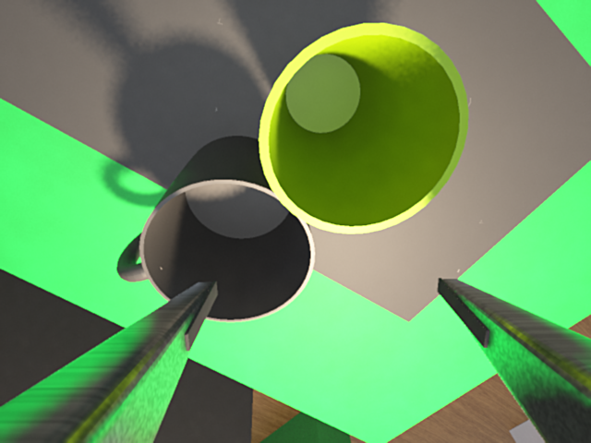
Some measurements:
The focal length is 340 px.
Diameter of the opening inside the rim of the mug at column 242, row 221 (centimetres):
7.9
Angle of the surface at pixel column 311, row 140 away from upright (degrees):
6
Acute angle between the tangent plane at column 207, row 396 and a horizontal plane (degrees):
90
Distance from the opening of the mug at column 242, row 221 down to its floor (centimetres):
7.8
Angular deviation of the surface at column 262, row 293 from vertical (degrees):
1
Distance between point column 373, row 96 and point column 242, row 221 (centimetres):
12.0
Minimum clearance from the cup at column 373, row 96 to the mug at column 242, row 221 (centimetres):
0.7
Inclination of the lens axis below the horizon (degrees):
61
